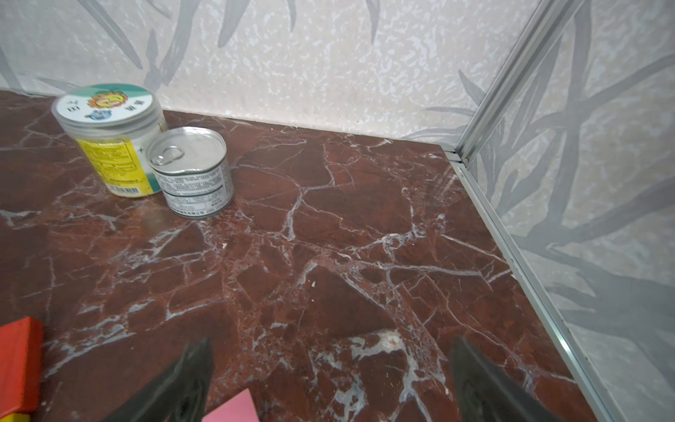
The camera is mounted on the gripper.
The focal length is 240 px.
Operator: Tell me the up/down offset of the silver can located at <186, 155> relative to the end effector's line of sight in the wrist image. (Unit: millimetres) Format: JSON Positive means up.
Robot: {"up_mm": 28}
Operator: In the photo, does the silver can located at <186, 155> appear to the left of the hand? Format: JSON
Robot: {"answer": true}
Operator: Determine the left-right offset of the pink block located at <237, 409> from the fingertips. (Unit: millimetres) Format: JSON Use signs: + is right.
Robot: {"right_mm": -64}
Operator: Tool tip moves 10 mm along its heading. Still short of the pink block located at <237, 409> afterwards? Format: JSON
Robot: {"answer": true}
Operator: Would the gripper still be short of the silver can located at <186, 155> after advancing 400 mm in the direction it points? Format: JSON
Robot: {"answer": false}
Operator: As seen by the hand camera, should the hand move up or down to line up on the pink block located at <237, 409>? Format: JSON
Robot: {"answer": "down"}
